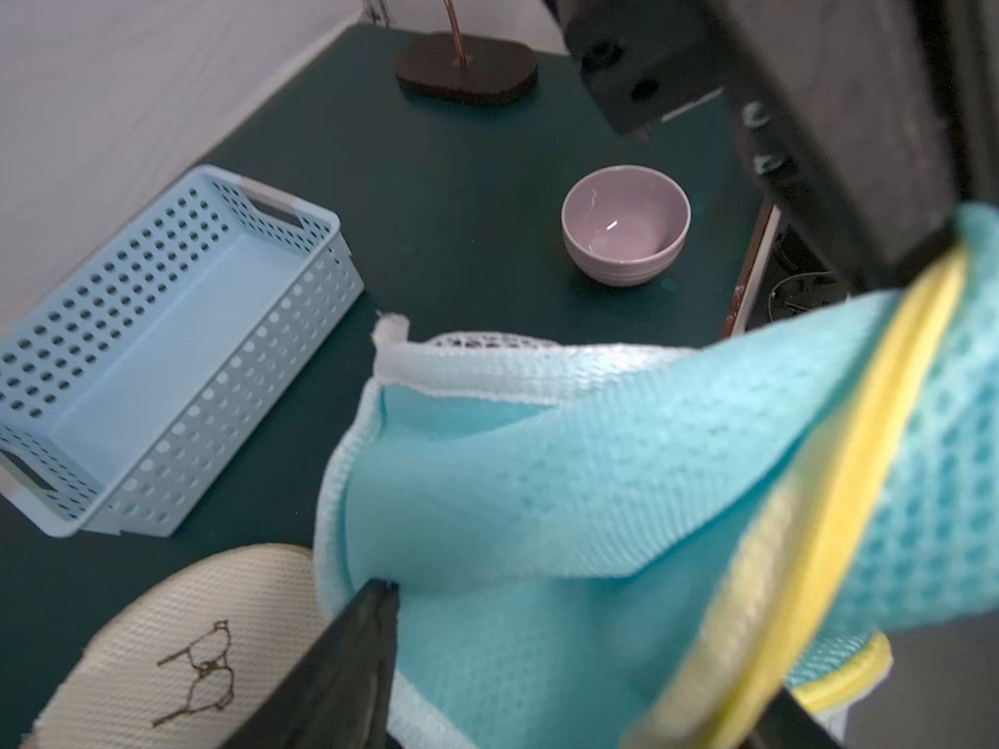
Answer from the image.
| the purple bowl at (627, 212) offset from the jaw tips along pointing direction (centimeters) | 39.3 |
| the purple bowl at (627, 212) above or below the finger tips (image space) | above |
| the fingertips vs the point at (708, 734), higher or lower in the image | higher |
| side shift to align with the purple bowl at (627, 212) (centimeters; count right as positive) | 9.8 |
